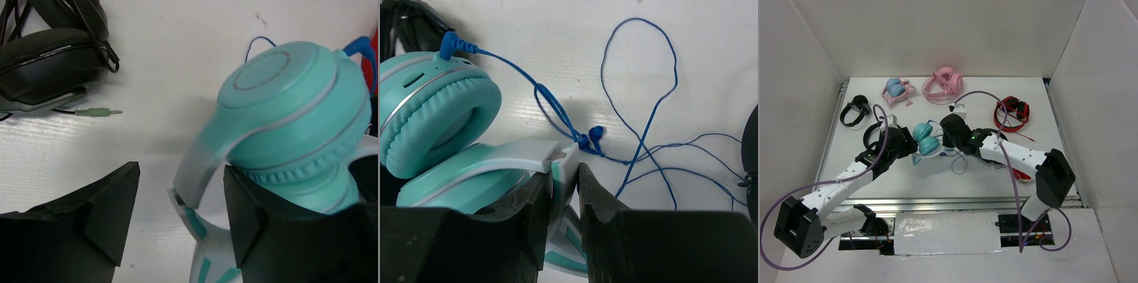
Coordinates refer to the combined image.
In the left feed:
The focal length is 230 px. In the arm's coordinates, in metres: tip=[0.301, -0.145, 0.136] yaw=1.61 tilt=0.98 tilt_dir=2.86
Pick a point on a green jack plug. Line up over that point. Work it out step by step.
Green jack plug: pixel (98, 111)
Going straight down, the gripper lands at: (179, 169)
Offset right in the picture ≈ -0.043 m
Offset up in the picture ≈ 0.051 m
Picture right, in the arm's axes = (cos(yaw), sin(yaw)) = (cos(1.61), sin(1.61)) = (-0.039, 0.999)
Picture up, in the arm's axes = (-sin(yaw), cos(yaw)) = (-0.999, -0.039)
Move = offset right × picture right + offset up × picture up = -0.043 × (-0.039, 0.999) + 0.051 × (-0.999, -0.039) = (-0.049, -0.045) m
Target = tip + move = (0.301, -0.145) + (-0.049, -0.045) = (0.252, -0.190) m
Distance to move = √((-0.049)² + (-0.045)²) = 0.067 m
Lined up before moving (within 0.02 m)? 0.067 ≥ 0.02, so no
